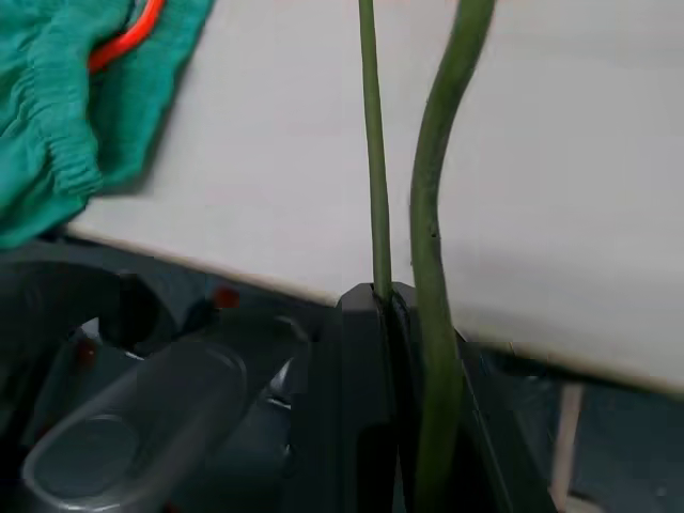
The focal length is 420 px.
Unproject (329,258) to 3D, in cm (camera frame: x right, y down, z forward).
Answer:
(-0.3, 0.1, 16.7)

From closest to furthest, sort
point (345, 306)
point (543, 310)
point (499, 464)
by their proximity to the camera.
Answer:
point (499, 464) < point (345, 306) < point (543, 310)

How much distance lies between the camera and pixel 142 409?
304 mm

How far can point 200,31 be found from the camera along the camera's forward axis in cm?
19.4

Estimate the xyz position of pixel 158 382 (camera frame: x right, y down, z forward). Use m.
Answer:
(-0.143, 0.101, 0.337)

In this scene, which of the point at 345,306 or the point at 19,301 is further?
the point at 19,301

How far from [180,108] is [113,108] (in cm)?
2.7

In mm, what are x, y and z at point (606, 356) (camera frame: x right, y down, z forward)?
(93, 35, 145)

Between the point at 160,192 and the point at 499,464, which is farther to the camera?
the point at 160,192

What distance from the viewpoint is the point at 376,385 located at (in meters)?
0.06

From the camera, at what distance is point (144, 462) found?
0.907 ft

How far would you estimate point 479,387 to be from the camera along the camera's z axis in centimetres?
6.3

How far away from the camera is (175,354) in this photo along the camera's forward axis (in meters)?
0.37

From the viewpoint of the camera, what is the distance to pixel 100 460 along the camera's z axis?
0.27 meters

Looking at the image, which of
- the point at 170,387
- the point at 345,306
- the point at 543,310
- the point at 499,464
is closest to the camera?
the point at 499,464

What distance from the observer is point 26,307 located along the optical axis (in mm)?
413

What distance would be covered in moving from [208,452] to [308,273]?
22.8 centimetres

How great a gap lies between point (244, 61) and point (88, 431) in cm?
25.5

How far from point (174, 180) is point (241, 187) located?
0.03 meters

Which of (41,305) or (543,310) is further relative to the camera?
(41,305)

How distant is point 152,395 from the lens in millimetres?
320

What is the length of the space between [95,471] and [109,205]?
0.18m

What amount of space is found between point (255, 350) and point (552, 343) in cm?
32.0
